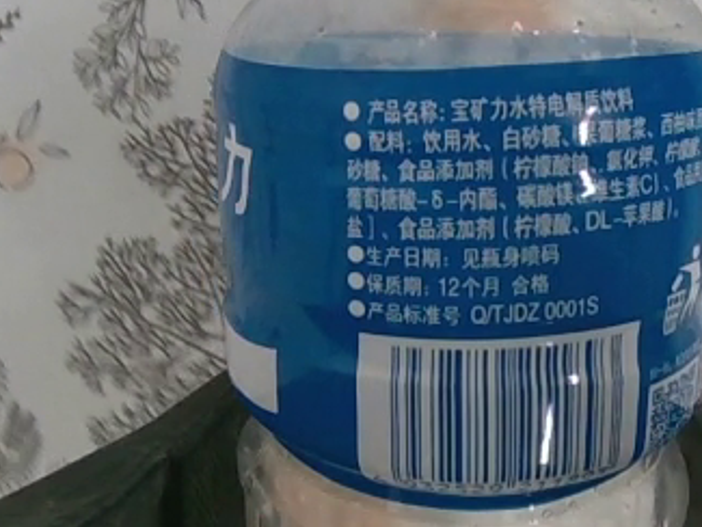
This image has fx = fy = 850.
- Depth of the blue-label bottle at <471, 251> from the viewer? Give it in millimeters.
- Its depth is about 81 millimeters.
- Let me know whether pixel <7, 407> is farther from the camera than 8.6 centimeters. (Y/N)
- Y.
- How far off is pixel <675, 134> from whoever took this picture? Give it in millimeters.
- About 82 millimeters from the camera.
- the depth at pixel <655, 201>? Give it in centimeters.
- The depth is 8.3 centimeters.
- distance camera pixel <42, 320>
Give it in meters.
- The camera is 0.170 meters from pixel <42, 320>.
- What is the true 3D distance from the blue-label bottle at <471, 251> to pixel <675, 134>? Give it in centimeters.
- roughly 2.4 centimeters
